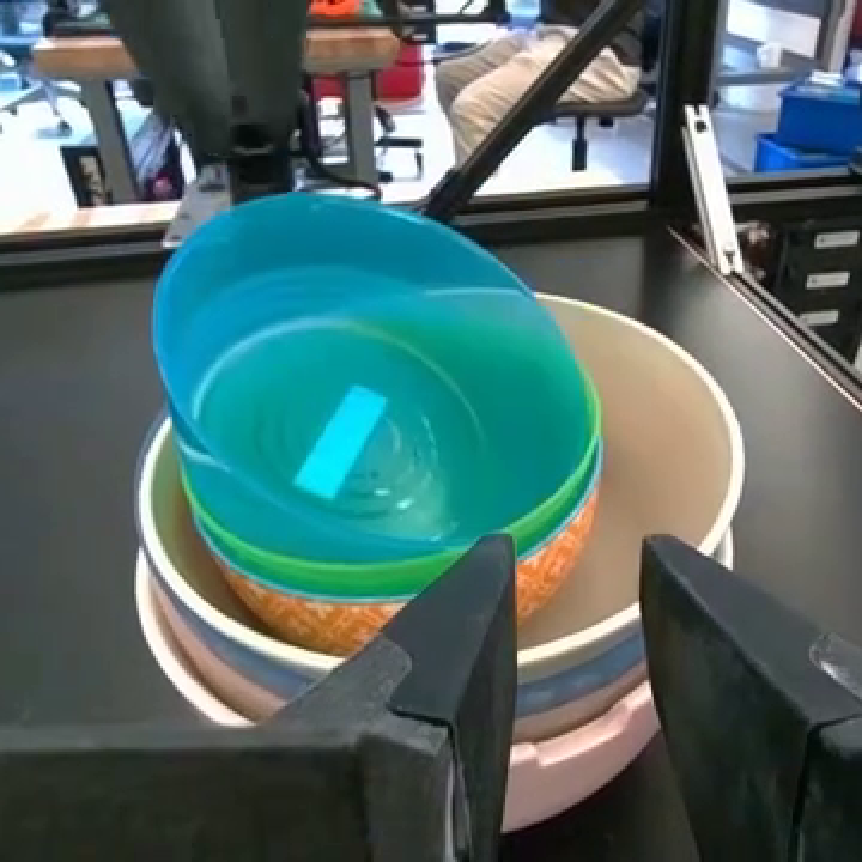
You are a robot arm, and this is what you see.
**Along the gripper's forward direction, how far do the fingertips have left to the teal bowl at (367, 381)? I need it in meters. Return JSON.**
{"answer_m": 0.146}

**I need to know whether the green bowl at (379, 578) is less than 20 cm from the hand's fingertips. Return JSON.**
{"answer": true}

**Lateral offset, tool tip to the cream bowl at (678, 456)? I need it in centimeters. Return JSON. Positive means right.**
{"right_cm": 4.4}

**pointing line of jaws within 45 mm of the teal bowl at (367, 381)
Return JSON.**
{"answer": false}

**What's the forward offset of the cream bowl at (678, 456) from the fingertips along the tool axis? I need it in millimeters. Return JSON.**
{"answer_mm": 130}

